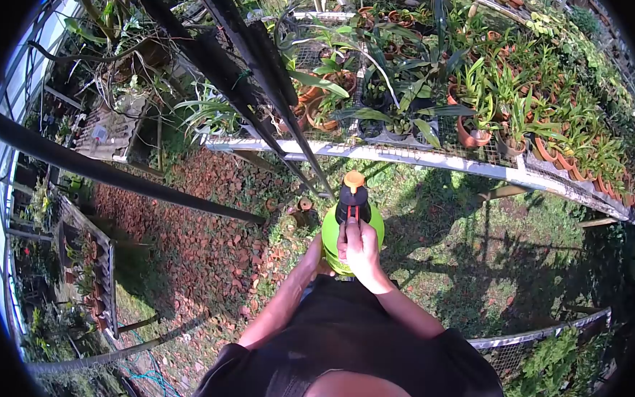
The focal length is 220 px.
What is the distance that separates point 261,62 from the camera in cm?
28.0

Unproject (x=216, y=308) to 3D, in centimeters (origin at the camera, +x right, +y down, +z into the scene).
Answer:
(-74.3, 81.0, 136.7)

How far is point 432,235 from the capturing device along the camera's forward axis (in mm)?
1300

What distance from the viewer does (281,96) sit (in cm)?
37.7

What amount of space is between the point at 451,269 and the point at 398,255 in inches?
15.31

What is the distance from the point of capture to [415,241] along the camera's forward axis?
51.67 inches

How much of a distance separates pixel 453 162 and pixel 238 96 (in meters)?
0.735

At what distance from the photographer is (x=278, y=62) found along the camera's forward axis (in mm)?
308

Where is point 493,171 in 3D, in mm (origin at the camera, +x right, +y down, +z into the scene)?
(677, -102, 652)

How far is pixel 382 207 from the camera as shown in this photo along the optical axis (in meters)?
1.383

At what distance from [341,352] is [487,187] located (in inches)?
62.98

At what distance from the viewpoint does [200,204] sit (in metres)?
0.839

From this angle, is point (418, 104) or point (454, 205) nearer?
point (418, 104)

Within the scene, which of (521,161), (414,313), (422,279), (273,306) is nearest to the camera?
(414,313)

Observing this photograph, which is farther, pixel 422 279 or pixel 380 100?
pixel 422 279

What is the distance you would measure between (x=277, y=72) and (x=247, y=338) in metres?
0.510

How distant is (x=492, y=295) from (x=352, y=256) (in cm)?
150.9

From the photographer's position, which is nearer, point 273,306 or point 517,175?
point 273,306

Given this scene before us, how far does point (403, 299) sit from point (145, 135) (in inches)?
92.88

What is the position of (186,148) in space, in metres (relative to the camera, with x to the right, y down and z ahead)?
(-1.147, -0.439, 1.672)

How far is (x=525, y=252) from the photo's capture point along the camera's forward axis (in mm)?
1041

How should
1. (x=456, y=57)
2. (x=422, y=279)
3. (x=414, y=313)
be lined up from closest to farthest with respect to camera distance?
(x=414, y=313) < (x=456, y=57) < (x=422, y=279)

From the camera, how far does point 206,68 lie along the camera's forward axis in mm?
294
